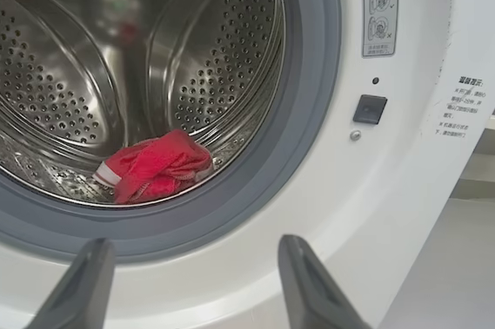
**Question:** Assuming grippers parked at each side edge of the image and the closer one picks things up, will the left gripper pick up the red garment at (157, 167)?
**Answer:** Yes

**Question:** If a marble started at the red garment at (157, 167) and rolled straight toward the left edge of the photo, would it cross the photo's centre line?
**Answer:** No

